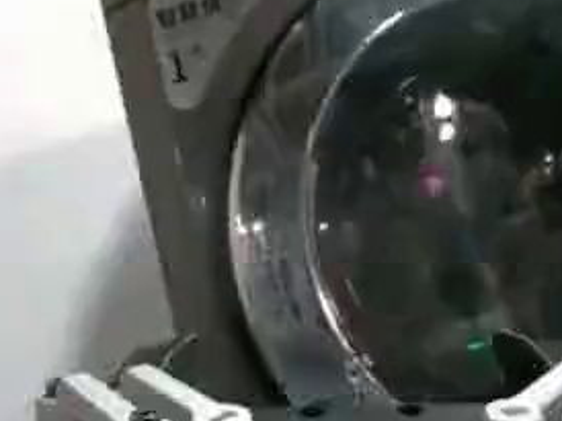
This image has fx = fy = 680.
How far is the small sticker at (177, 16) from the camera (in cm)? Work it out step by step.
True size ≈ 8.5 cm
Edges: (149, 0), (226, 44)
Apparent size = √((226 - 149)² + (44 - 0)²) = 89 px
Distance from the camera = focal length · true size / apparent size = 680 · 8.5 / 89 = 64.9 cm
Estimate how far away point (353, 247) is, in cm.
66.6
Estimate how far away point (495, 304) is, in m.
0.690
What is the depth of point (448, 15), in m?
0.658
